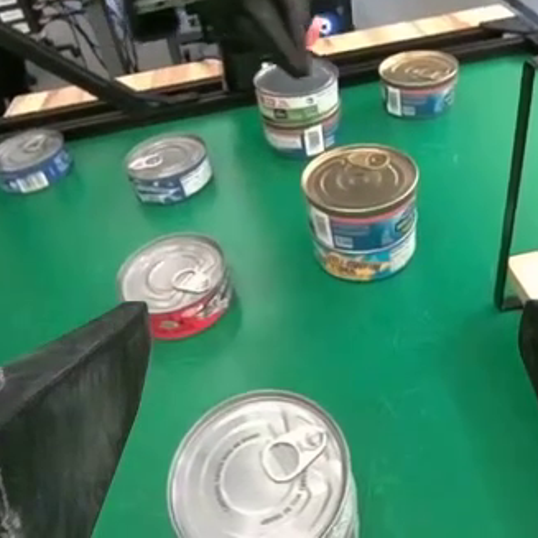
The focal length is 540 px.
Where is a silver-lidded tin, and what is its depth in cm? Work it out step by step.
Position in the image: (262, 471)
Opposite edges: (171, 463), (351, 463)
Size in the image = 351 - 171 = 180 px
Real size ≈ 8.6 cm
Depth = focal length × real size / size in the image = 540 × 8.6 / 180 = 25.8 cm
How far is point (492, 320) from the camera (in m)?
0.37
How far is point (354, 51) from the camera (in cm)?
74.1
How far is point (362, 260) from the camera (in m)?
0.40
